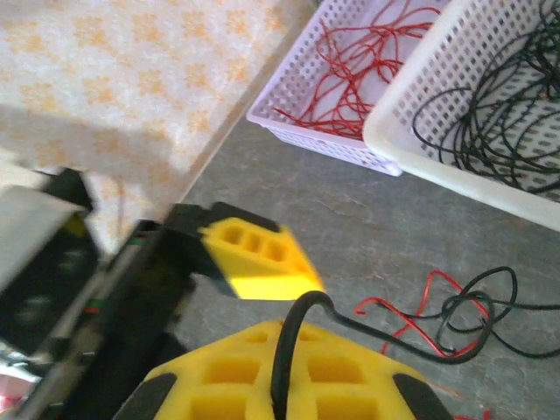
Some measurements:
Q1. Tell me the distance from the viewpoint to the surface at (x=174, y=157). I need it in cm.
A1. From the viewpoint of this photo, the surface at (x=174, y=157) is 74.4 centimeters away.

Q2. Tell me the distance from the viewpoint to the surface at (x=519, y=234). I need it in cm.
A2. From the viewpoint of this photo, the surface at (x=519, y=234) is 30.9 centimeters away.

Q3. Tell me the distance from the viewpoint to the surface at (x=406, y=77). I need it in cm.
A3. From the viewpoint of this photo, the surface at (x=406, y=77) is 33.9 centimeters away.

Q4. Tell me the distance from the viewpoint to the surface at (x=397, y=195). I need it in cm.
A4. From the viewpoint of this photo, the surface at (x=397, y=195) is 40.3 centimeters away.

